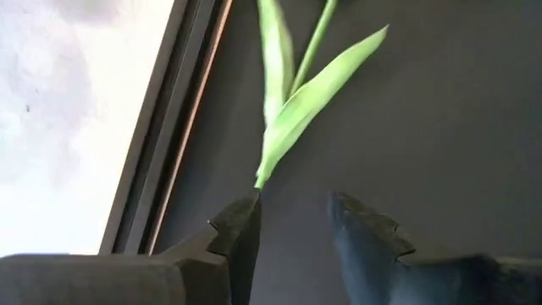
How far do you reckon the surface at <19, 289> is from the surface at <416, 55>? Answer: about 6.8 inches
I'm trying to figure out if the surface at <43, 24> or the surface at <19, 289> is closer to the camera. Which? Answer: the surface at <19, 289>
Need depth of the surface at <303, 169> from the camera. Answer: about 6.0 inches
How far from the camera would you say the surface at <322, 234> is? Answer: about 6.1 inches
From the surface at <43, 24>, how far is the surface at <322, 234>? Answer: about 7.5 inches
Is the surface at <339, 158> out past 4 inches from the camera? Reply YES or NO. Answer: YES
